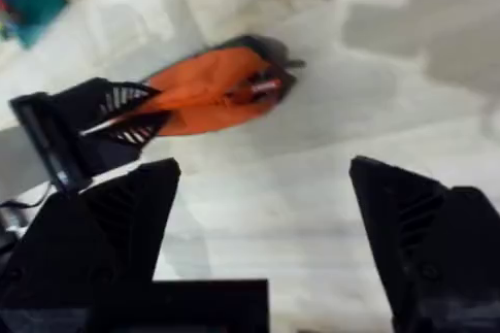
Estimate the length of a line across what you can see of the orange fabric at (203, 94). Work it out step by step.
Actual size ≈ 8.0 cm
Endpoints: (193, 58), (213, 130)
Size in the image = √((213 − 193)² + (130 − 58)²) = 75 px
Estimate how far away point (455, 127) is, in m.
0.34
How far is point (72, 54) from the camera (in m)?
0.56
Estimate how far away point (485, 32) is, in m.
0.30
